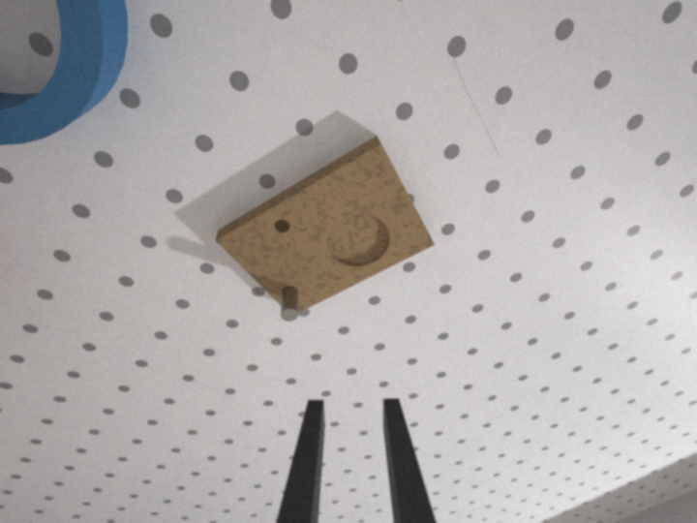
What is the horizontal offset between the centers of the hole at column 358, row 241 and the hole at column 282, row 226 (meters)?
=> 0.041
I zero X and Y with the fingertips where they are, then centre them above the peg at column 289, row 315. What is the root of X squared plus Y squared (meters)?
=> 0.049
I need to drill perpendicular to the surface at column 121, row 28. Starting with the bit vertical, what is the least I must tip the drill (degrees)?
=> 90
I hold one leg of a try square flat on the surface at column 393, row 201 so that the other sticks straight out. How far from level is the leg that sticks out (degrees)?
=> 90
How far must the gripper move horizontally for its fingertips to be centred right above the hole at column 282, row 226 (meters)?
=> 0.025
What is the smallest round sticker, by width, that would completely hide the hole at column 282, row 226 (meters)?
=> 0.008
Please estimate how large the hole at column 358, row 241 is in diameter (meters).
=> 0.034
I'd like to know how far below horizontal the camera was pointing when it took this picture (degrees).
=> 52
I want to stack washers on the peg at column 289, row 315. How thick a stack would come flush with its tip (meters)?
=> 0.019
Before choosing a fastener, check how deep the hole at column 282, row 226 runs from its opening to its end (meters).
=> 0.005
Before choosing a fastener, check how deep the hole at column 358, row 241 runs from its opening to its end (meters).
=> 0.003
